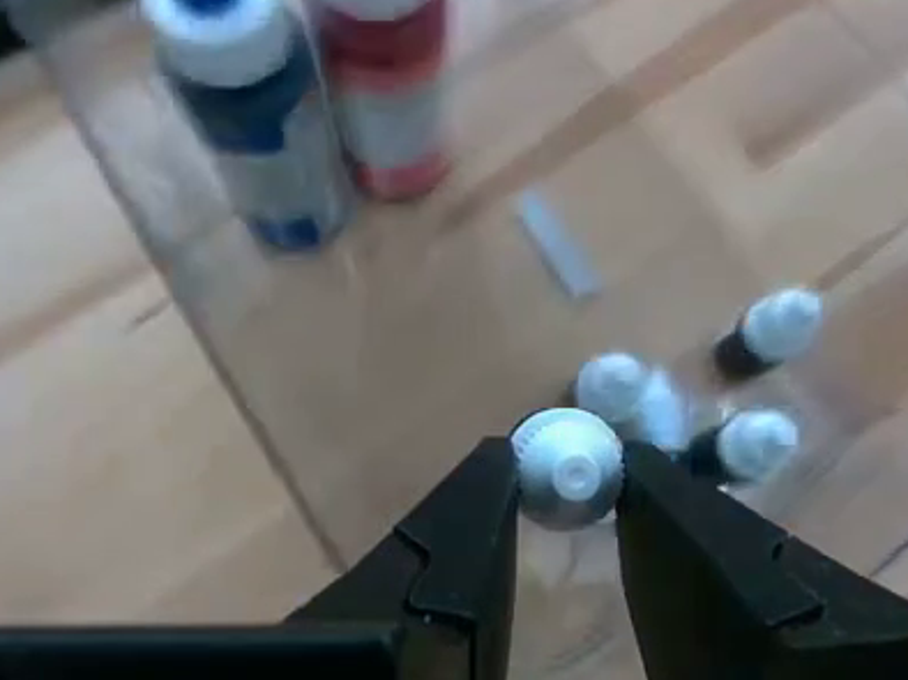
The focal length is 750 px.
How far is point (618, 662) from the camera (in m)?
0.22
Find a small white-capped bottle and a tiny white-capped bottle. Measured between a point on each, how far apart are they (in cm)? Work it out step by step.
Small white-capped bottle: pixel (563, 439), depth ≈ 10.1 cm
Tiny white-capped bottle: pixel (777, 328), depth ≈ 20.3 cm
Offset across the image ≈ 6.8 cm
Depth offset = 20.3 - 10.1 = 10.2 cm
Total distance = sqrt(offset across the image^2 + depth offset^2) = sqrt(6.8^2 + 10.2^2) = 12.3 cm
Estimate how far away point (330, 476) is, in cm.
22.4
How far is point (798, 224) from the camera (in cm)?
26.2
